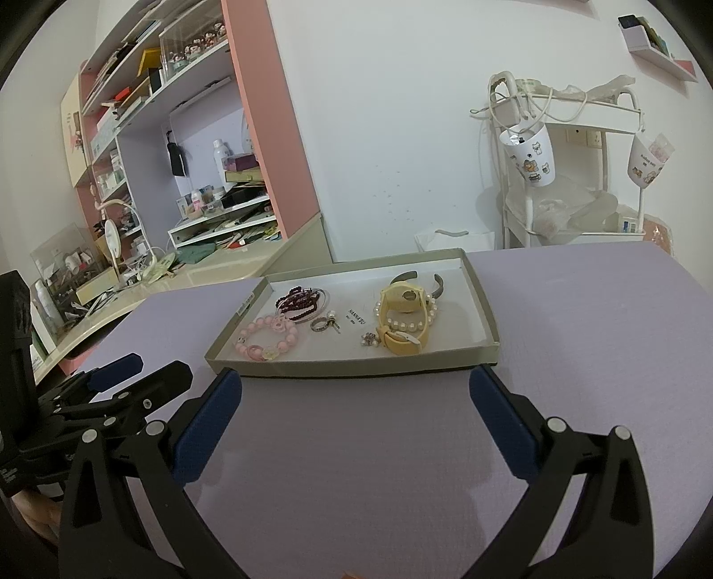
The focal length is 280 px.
Compared with the shallow grey cardboard tray seen at (356, 368), the yellow watch seen at (403, 311) is farther from the lens by 5.9 cm.
A string stretched from the shallow grey cardboard tray seen at (356, 368) to the point at (311, 126) would measure 77.8 cm.
Measured in 3D, the distance from the point at (228, 340) to the yellow watch seen at (403, 311) is 21.2 cm.
A string stretched from the point at (332, 251) to the point at (446, 283) would measure 67.1 cm.
The point at (311, 126) lies at roughly 73.6 cm from the camera.
The point at (268, 203) appears at a camera distance of 80.1 cm.
Between the point at (228, 340) and the point at (332, 251), the greater distance from the camera belongs to the point at (332, 251).
The point at (446, 283) sits deeper in the scene than the point at (182, 426), by 27.0 cm.
